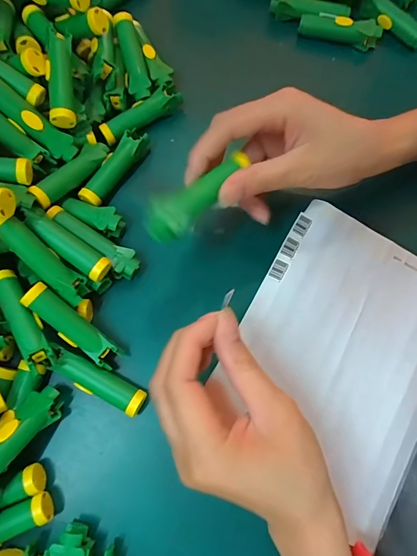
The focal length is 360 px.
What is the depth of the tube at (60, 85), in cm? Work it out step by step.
Edges: (58, 33), (62, 129)
Real span ≈ 7.7 cm
Apparent span = √((62 - 58)² + (129 - 33)²) = 96 px
Depth = focal length · real span / apparent span = 360 · 7.7 / 96 = 28.9 cm
